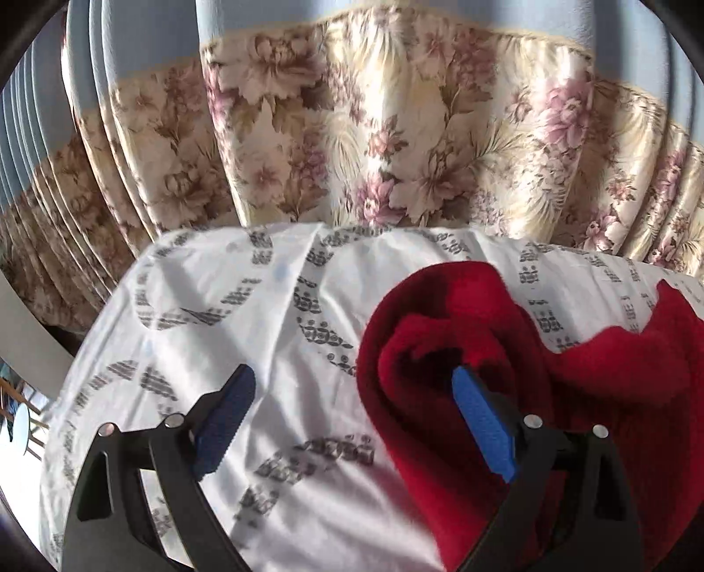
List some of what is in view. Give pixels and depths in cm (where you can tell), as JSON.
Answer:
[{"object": "red garment", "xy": [461, 316]}, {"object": "pleated floral curtain", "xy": [396, 145], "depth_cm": 29.9}, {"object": "white patterned sheet", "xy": [197, 309], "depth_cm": 20.3}]

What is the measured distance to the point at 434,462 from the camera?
9.7 cm

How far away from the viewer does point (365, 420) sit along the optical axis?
14.2 centimetres

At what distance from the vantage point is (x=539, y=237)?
0.341 meters

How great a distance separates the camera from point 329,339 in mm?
181

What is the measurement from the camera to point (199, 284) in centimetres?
22.7

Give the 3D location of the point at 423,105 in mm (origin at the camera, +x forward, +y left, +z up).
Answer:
(273, -89, 230)

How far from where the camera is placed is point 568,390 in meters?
0.118

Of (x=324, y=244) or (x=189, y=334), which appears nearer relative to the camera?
(x=189, y=334)

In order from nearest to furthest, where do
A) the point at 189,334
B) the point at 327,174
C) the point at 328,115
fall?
the point at 189,334 < the point at 328,115 < the point at 327,174

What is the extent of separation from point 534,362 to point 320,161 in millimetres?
441

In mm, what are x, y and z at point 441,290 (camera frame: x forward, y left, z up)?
(155, -53, -1)

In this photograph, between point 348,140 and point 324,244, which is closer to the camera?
point 324,244

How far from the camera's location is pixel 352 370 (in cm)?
16.5

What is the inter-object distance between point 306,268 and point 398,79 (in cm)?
23.9

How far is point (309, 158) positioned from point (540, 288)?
40.5cm

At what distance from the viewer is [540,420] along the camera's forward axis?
63 mm

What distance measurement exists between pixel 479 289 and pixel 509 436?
0.103 meters
